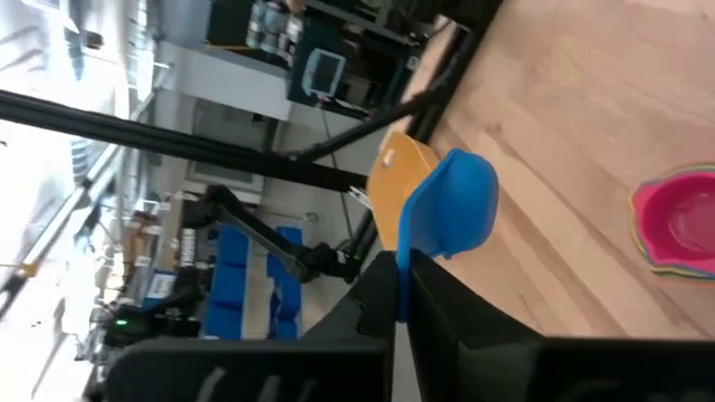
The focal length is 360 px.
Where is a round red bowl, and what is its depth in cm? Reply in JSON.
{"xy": [674, 200], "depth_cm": 24.5}
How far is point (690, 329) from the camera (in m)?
0.27
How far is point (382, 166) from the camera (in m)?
0.69
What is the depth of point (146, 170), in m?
4.38
